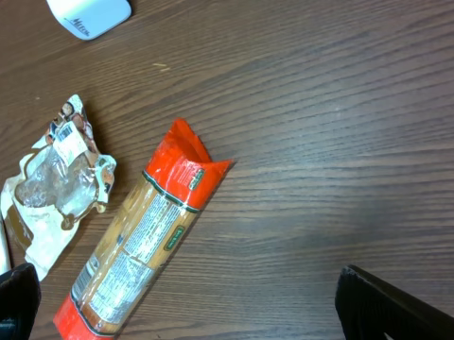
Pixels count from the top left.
(1) To center the gripper on the packet seen at (61, 184), go left or right?
Solution: Left.
(2) Project the fingertip-to-packet seen at (61, 184) vector onto the approach axis: how long is it?
Solution: 28.1 centimetres.
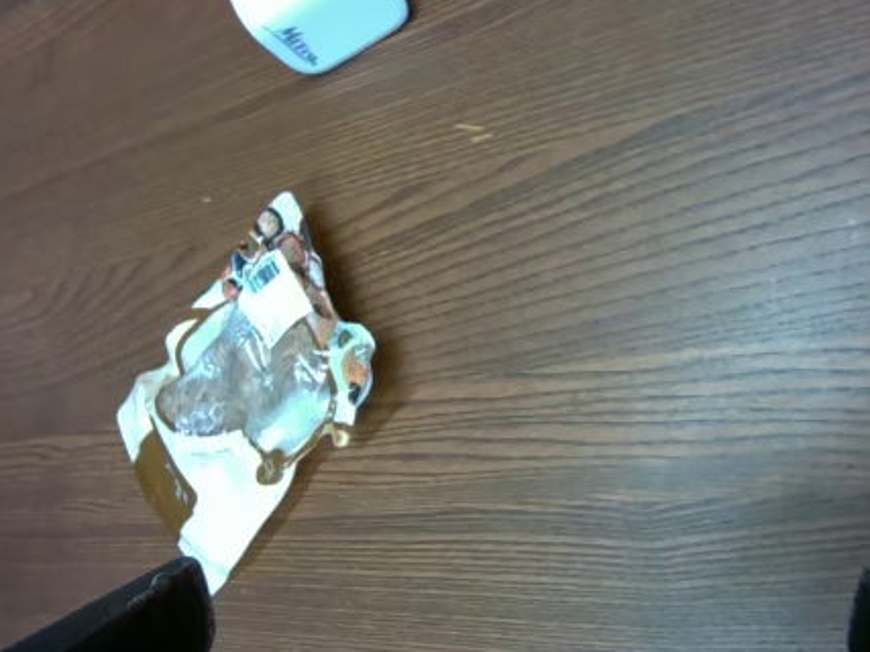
(3) To center the gripper on the packet, go left or right?
Solution: Left.
(4) Project the fingertip-to-packet vector onto the approach axis: how long is it?
Solution: 28.0 centimetres.
